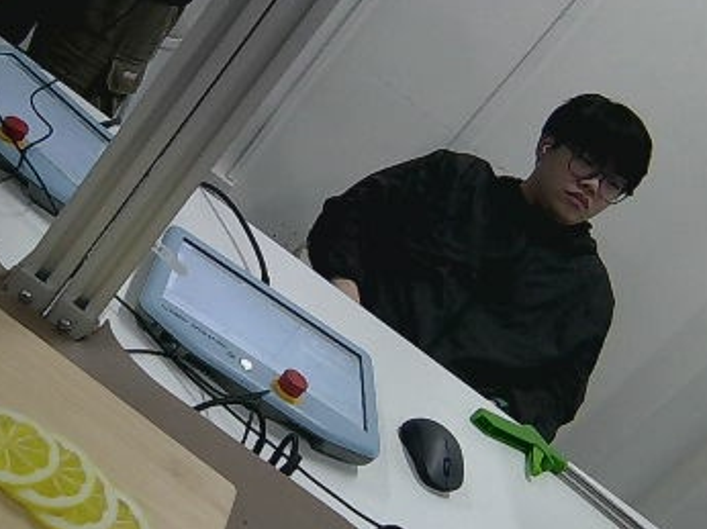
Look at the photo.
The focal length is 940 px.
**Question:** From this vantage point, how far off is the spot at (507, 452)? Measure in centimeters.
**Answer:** 134

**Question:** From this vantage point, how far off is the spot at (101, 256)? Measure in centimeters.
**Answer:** 61

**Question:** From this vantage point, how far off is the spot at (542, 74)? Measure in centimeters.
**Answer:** 253

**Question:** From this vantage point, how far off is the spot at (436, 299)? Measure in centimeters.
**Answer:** 176

